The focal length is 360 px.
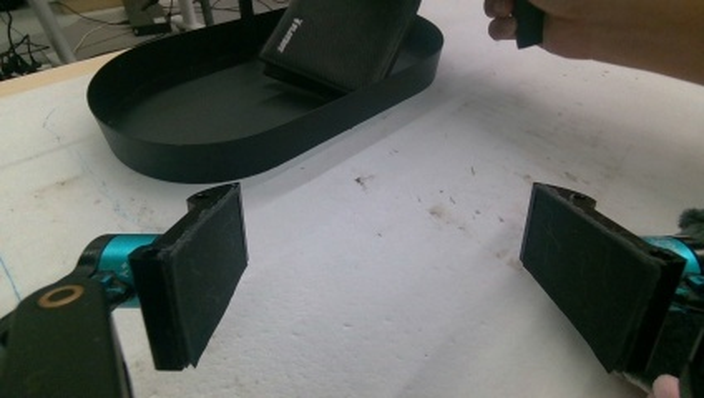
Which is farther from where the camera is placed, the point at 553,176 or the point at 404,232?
the point at 553,176

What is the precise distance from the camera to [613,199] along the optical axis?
0.234 metres

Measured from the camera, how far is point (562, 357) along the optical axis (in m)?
0.156

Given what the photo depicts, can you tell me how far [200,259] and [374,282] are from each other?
0.370ft

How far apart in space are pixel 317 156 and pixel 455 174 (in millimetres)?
94

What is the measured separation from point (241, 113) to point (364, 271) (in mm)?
161

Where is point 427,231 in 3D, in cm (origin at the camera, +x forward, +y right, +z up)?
(20.2, 4.3, -1.9)

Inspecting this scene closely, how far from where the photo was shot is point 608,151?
27.5 cm

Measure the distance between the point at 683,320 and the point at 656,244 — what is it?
1.7 centimetres

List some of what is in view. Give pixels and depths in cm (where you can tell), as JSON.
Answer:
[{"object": "wallet", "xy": [346, 38], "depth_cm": 27.7}, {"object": "tray", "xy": [206, 141]}]

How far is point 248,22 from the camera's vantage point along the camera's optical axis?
0.319 metres

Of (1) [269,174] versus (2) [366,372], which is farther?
(1) [269,174]

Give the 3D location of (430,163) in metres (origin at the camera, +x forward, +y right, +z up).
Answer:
(0.249, 0.056, 0.024)

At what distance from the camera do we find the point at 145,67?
28.0 centimetres

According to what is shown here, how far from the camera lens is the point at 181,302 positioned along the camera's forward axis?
0.223 feet

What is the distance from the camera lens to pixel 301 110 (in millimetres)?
280

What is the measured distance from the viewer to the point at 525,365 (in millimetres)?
152

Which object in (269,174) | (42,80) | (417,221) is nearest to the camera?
(417,221)
